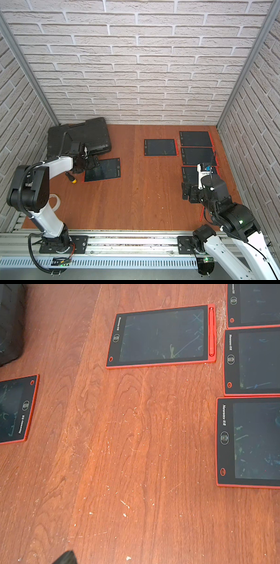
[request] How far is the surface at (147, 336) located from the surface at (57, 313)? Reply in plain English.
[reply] Best guess: 23.8 centimeters.
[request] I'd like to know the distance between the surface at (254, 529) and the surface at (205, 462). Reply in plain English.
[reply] Just about 11.1 centimeters.
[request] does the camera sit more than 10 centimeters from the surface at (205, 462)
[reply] yes
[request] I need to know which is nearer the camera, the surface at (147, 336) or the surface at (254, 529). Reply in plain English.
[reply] Should be the surface at (254, 529).
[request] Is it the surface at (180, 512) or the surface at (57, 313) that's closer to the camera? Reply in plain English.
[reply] The surface at (180, 512) is nearer the lens.
